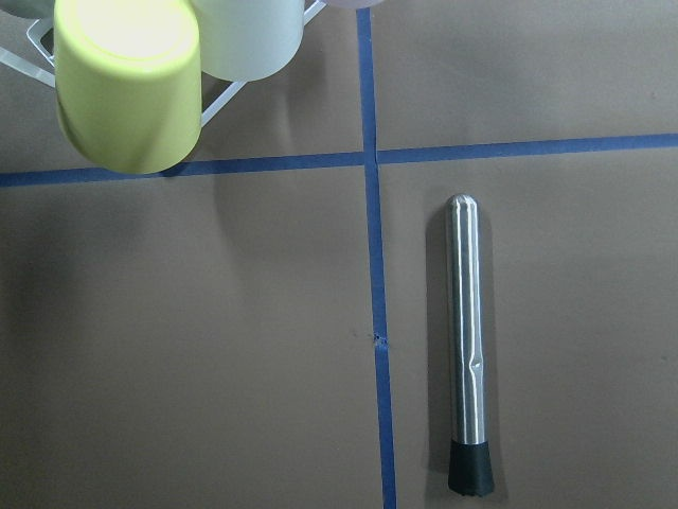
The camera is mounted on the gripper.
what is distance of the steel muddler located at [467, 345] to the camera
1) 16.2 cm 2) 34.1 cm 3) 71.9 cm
2
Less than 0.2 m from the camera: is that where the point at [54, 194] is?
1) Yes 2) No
2
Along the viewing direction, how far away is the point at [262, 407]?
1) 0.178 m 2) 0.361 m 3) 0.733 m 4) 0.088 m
2
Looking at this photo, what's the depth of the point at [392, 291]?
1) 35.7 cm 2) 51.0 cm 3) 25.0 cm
1
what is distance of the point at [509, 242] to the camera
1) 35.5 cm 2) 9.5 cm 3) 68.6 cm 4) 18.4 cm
1
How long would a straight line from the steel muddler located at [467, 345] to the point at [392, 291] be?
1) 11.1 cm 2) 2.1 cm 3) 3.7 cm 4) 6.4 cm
4
